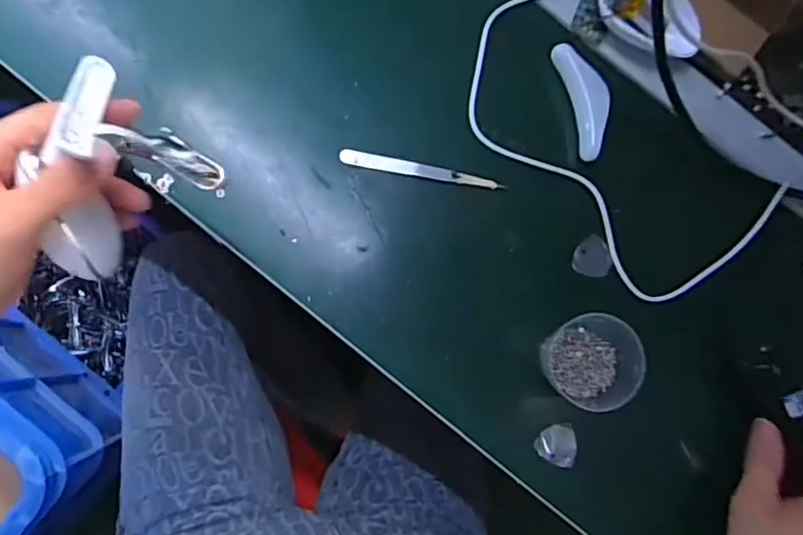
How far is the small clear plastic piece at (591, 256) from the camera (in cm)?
45.6
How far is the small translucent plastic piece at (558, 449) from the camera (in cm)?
44.6
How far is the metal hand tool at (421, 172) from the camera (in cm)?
44.8
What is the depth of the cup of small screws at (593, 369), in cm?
42.5
